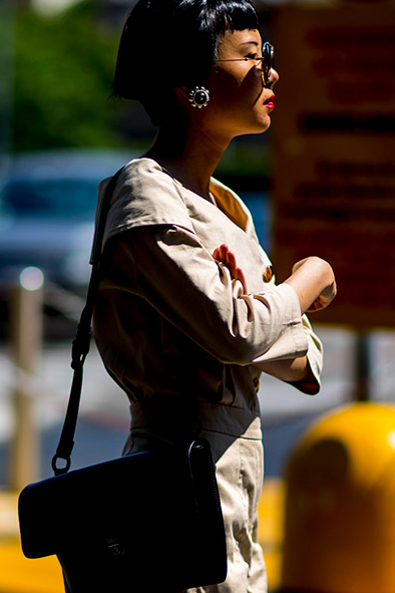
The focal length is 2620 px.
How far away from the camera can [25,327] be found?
12.8 metres

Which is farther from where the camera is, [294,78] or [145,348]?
[294,78]

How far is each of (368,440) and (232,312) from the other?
195 inches

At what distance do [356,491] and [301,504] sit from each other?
0.25m

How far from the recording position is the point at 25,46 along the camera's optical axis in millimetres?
72932

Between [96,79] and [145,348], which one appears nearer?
[145,348]

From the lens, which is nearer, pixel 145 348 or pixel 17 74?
pixel 145 348

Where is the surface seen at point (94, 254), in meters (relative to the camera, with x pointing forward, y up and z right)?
(4.53, 0.07, -0.18)

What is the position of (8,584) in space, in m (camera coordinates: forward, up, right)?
(9.82, -1.08, -0.71)

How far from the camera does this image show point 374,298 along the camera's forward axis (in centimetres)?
888

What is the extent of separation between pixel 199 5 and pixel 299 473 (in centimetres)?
489

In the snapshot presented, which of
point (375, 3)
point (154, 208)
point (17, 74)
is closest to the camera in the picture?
point (154, 208)

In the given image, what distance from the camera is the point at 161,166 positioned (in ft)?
14.7

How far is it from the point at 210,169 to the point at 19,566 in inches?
226

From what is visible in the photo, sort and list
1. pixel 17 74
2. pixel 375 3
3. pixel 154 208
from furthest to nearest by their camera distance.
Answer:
pixel 17 74 > pixel 375 3 > pixel 154 208

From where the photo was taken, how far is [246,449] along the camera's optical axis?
14.9ft

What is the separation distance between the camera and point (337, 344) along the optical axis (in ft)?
87.9

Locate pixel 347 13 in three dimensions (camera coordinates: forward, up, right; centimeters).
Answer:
(889, 96, 51)

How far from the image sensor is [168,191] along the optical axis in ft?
14.2

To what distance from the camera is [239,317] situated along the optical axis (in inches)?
166

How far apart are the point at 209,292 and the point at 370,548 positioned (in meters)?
4.88

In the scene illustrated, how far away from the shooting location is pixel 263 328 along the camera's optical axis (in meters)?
4.25

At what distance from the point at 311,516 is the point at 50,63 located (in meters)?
64.1
